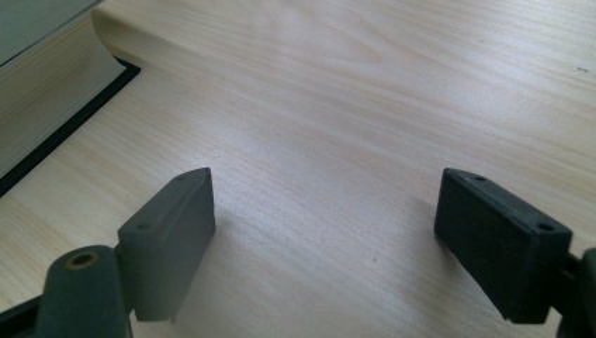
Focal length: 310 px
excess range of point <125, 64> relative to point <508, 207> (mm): 76
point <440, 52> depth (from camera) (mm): 146
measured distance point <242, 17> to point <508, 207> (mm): 149
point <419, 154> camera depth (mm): 119
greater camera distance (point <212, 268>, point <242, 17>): point <242, 17>
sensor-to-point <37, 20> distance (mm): 101
